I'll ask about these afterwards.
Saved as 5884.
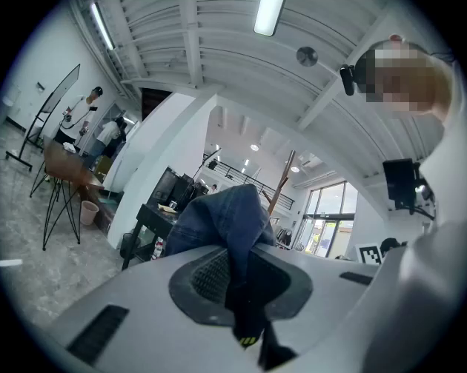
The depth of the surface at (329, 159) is 5.2 feet.
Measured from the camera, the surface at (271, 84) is 4.1 feet away.
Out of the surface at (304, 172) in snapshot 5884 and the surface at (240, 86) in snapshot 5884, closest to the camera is the surface at (240, 86) in snapshot 5884.
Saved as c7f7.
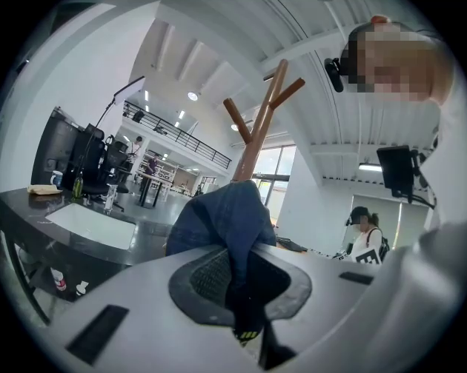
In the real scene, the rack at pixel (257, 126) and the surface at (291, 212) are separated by 14.1 feet, point to point.
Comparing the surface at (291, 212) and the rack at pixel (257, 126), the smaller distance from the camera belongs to the rack at pixel (257, 126).
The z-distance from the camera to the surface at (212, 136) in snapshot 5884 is 24.6 feet.
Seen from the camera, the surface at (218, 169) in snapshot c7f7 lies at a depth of 21.4 feet.
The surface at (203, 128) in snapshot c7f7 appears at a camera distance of 19.7 feet.
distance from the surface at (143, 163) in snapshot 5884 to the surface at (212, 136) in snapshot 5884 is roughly 23.3 feet
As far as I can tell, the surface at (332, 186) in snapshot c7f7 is 9.7 feet from the camera.
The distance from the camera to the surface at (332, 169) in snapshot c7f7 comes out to 8.6 feet.
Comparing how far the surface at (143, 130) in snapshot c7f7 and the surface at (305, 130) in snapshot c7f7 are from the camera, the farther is the surface at (143, 130) in snapshot c7f7.
